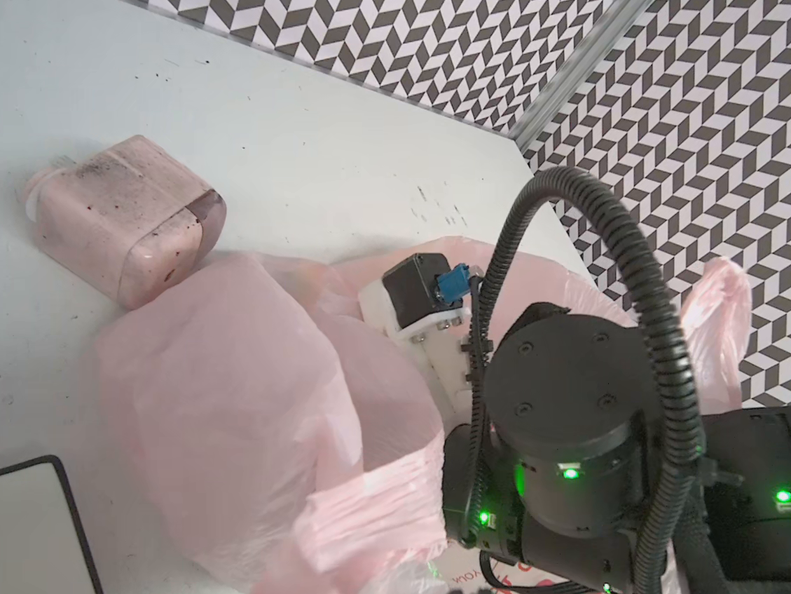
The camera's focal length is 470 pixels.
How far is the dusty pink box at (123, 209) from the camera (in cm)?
26.9
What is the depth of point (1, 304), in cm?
25.1
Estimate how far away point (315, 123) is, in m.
0.50
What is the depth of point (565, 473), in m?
0.15
